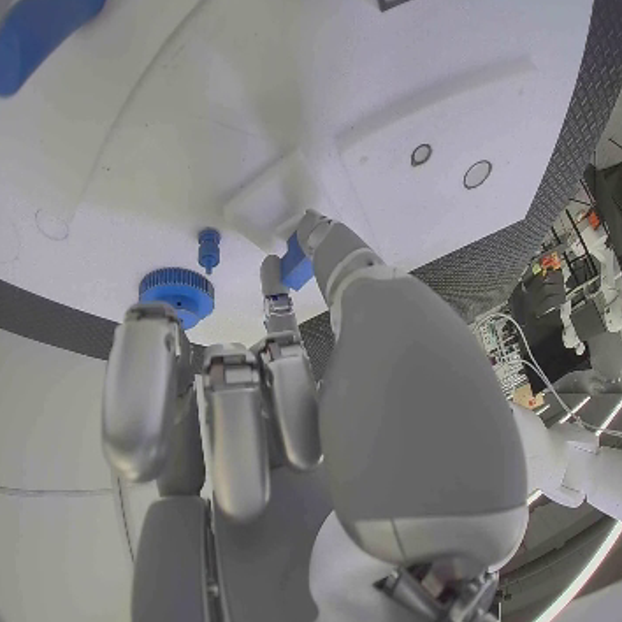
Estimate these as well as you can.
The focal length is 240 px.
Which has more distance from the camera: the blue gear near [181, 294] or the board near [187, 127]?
The blue gear is the more distant one.

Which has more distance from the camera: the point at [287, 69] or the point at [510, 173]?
The point at [510, 173] is the more distant one.

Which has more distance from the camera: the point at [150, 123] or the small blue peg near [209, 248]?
The small blue peg near [209, 248] is the more distant one.

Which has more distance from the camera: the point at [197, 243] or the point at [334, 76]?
The point at [197, 243] is the more distant one.

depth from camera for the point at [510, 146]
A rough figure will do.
It's about 11cm away.

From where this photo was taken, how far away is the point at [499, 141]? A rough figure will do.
10cm from the camera.

